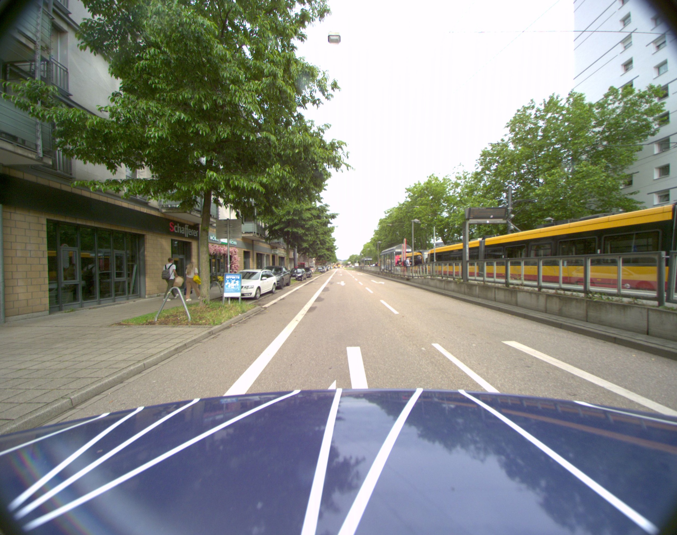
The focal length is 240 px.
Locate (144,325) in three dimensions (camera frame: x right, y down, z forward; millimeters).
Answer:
(-5420, 1543, 6606)

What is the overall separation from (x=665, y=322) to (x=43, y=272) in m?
14.6

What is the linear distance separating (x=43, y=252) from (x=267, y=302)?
742cm

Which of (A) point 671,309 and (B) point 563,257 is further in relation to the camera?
(B) point 563,257

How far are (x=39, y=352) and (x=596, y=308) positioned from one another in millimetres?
11118

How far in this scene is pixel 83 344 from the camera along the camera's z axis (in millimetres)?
5129

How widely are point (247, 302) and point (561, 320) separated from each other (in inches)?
454

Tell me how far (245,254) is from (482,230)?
1171 inches

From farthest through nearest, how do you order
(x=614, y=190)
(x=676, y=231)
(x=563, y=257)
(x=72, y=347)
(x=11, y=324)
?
(x=614, y=190) → (x=563, y=257) → (x=676, y=231) → (x=11, y=324) → (x=72, y=347)

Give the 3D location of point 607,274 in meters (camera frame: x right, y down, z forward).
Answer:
(11.16, 0.19, 9.93)

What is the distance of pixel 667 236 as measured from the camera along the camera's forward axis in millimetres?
8090

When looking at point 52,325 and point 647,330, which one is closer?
point 647,330

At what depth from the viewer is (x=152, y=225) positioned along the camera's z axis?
11180 mm

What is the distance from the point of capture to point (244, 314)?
811cm

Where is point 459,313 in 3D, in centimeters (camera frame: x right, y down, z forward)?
(391, 141, 775)

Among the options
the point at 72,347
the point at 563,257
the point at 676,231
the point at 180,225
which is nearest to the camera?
the point at 72,347

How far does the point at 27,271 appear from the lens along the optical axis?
22.3 feet

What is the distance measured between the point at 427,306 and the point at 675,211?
8616mm

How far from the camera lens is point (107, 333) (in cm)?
590

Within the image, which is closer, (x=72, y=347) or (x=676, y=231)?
(x=72, y=347)

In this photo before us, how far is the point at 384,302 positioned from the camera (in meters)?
10.4

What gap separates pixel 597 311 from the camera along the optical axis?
4864 mm

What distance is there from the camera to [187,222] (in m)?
13.8
